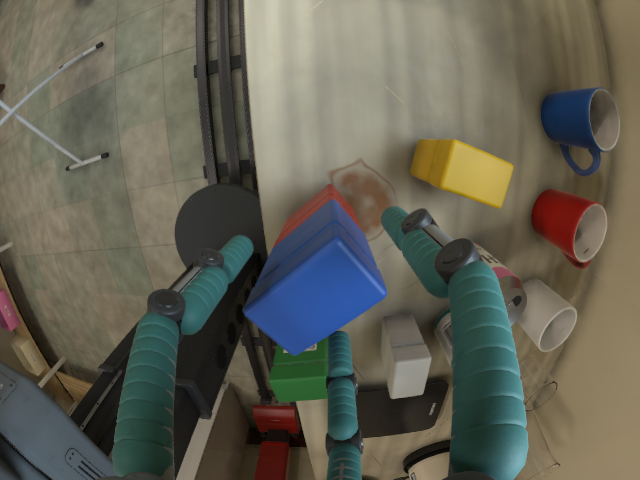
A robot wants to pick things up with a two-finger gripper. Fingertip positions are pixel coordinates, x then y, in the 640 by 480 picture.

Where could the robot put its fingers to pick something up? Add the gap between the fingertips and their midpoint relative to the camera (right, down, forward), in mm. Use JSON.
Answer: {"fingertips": [[564, 256], [586, 194]], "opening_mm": 90, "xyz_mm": [337, -19, 258]}

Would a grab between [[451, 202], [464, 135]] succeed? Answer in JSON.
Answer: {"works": true}

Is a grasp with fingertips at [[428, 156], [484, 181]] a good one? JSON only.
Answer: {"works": false, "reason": "finger_hits_object"}

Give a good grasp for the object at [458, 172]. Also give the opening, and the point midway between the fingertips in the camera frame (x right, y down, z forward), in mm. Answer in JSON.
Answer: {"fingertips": [[454, 203], [473, 139]], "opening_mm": 68, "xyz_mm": [141, -67, 243]}

